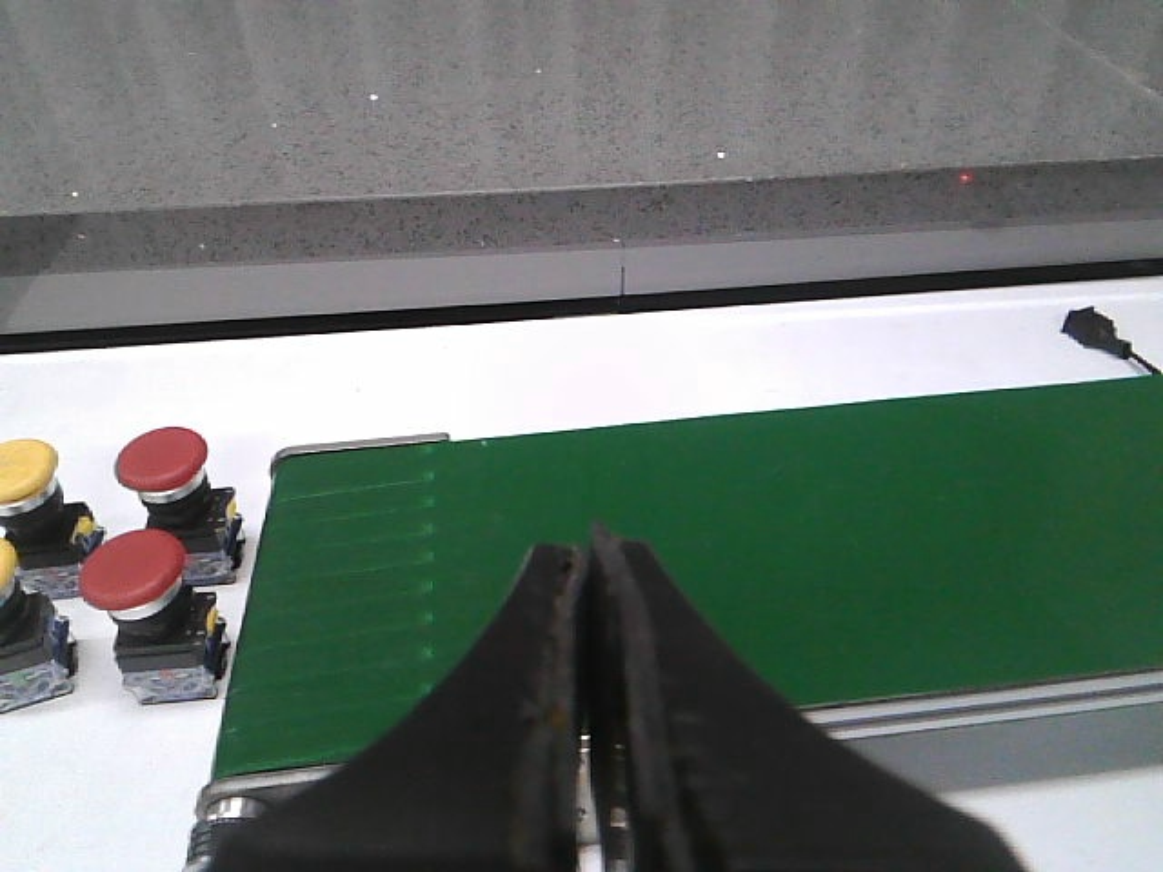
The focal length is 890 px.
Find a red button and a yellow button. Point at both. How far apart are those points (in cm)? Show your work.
Red button: at (164, 458), depth ≈ 38.9 cm
Yellow button: at (26, 458), depth ≈ 39.0 cm
Gap in the image plane ≈ 6.0 cm
Depth gap = 39.0 − 38.9 = 0.1 cm
Distance = √(gap in the image plane² + depth gap²) = √(6.0² + 0.1²) = 6.0 cm
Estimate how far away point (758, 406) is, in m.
0.523
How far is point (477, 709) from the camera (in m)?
0.074
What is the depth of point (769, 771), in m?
0.064
